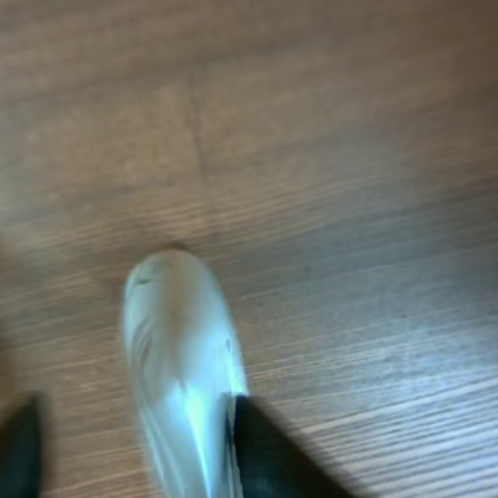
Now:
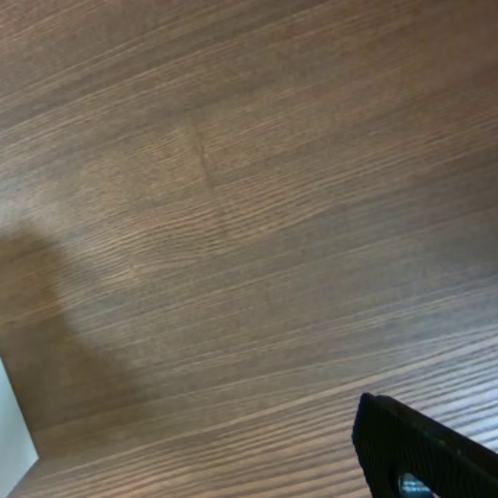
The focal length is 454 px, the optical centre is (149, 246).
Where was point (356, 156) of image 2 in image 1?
[387, 157]
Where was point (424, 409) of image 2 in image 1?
[410, 449]
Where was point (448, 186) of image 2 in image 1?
[482, 205]
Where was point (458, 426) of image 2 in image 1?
[439, 467]
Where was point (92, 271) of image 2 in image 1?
[37, 270]
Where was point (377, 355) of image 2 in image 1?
[370, 391]
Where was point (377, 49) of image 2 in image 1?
[435, 19]
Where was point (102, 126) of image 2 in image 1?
[63, 71]
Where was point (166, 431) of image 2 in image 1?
[118, 466]
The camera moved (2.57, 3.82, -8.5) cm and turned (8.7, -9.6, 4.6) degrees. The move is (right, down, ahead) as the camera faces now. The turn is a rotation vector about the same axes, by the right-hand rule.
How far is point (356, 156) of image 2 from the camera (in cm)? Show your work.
In image 1: (387, 157)
Lens distortion: small
With the camera's turn undone = (387, 157) rotated by (-8.7, 9.6, -4.6) degrees = (481, 198)
Parallax in x = 481 - 356 = 125 px
Pixels from centre = 481 - 149 = 332 px
Depth = (focal length × move right - pixels from centre × move ahead) / parallax = (454 × 2.57 - 332 × (-8.5)) / 125 = (1166.78 - (-2822)) / 125 = 3988.78 / 125 = 31.9 cm
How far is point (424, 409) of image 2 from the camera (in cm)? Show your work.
In image 1: (410, 449)
Lens distortion: small
With the camera's turn undone = (410, 449) rotated by (-8.7, 9.6, -4.6) degrees = (578, 543)
Parallax in x = 578 - 424 = 154 px
Pixels from centre = 578 - 149 = 429 px
Depth = (focal length × move right - pixels from centre × move ahead) / parallax = (454 × 2.57 - 429 × (-8.5)) / 154 = (1166.78 - (-3646.5)) / 154 = 4813.28 / 154 = 31.3 cm
